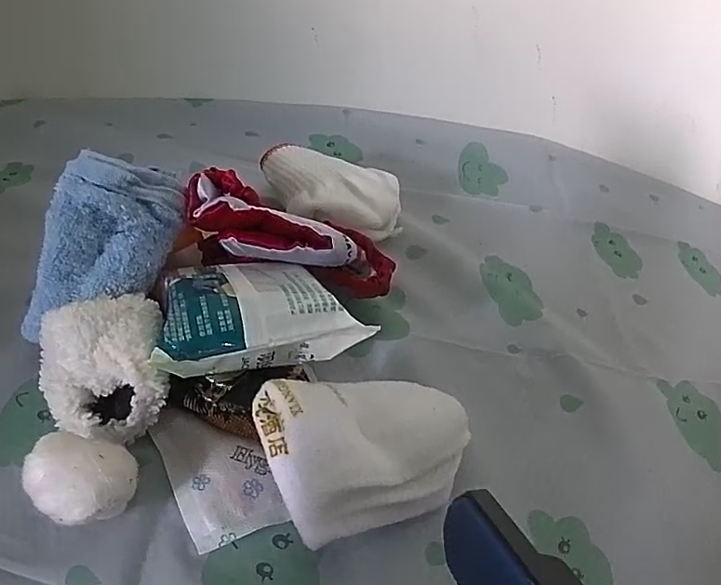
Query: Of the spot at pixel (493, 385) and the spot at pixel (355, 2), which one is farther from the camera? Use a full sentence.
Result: Between the spot at pixel (355, 2) and the spot at pixel (493, 385), the one lying at greater depth is the spot at pixel (355, 2).
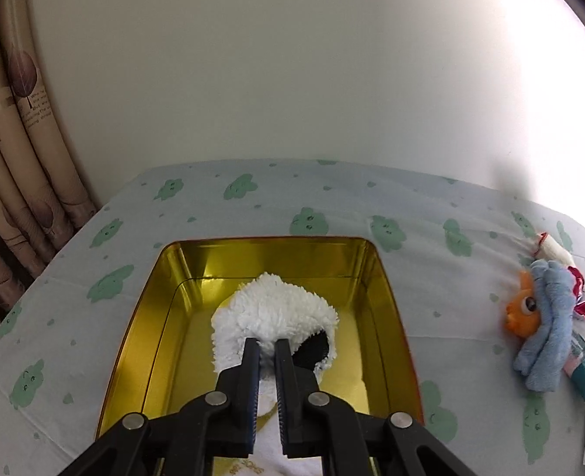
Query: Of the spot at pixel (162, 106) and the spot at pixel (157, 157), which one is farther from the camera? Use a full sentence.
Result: Between the spot at pixel (157, 157) and the spot at pixel (162, 106), the one lying at greater depth is the spot at pixel (157, 157).
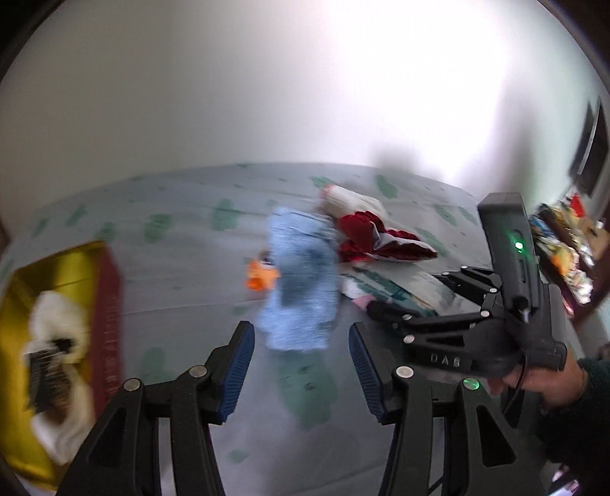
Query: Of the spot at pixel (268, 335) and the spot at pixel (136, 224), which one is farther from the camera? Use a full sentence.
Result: Between the spot at pixel (136, 224) and the spot at pixel (268, 335), the one lying at greater depth is the spot at pixel (136, 224).
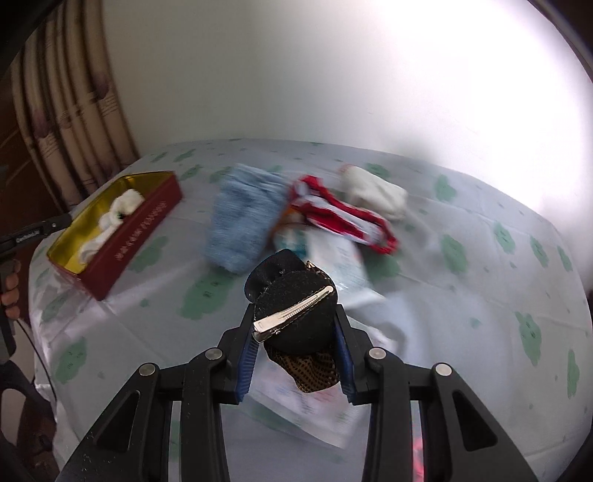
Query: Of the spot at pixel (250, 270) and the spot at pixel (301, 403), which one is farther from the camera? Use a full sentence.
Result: Between the spot at pixel (301, 403) and the spot at pixel (250, 270), the one lying at greater depth is the spot at pixel (250, 270).
